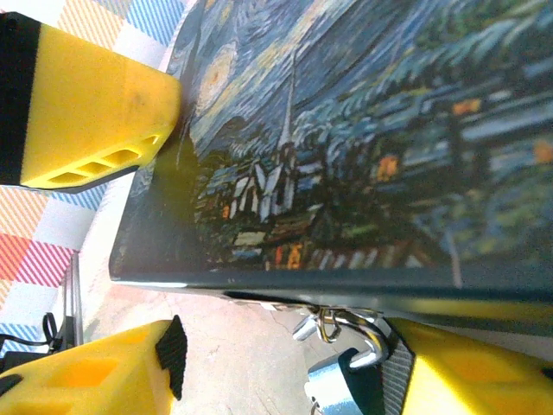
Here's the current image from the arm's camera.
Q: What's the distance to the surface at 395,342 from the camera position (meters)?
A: 0.077
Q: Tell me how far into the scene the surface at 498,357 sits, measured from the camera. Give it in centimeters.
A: 6.7
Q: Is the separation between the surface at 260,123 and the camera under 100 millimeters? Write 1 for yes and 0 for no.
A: 1
